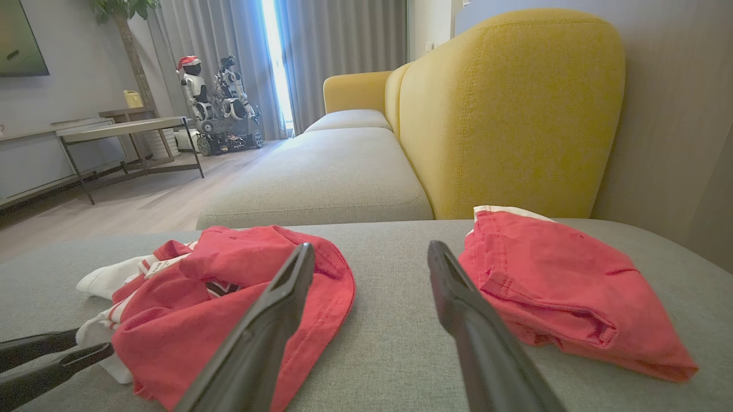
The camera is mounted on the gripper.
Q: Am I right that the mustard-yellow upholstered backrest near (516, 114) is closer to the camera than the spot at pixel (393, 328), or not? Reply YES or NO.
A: NO.
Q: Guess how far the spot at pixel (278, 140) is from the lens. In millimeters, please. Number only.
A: 3644
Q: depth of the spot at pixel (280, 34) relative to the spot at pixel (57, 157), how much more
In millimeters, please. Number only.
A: 1302
